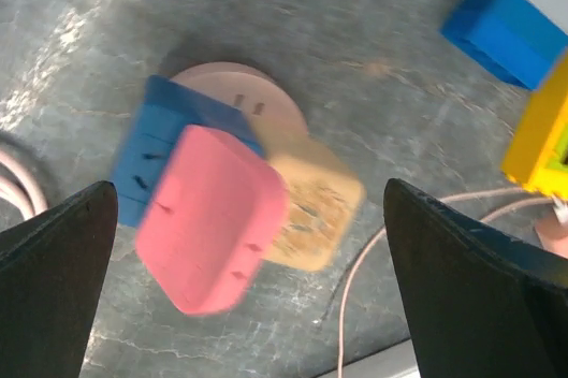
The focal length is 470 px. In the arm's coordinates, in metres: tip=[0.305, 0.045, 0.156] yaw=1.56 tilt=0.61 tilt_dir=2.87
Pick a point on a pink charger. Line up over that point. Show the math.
Pink charger: pixel (217, 209)
Where the gripper would land: (237, 166)
Error right in the image ≈ -0.008 m
Error up in the image ≈ -0.018 m
Image right, in the arm's axes = (cos(yaw), sin(yaw)) = (cos(1.56), sin(1.56)) = (0.011, 1.000)
Image up, in the arm's axes = (-sin(yaw), cos(yaw)) = (-1.000, 0.011)
Move = error right * image right + error up * image up = -0.008 * (0.011, 1.000) + (-0.018) * (-1.000, 0.011) = (0.018, -0.008) m
New position = tip + move = (0.305, 0.045) + (0.018, -0.008) = (0.323, 0.037) m
Length of the move = sqrt(0.018^2 + (-0.008)^2) = 0.01970 m
Lined up before moving (within 0.02 m)? 0.01970 < 0.02, so yes
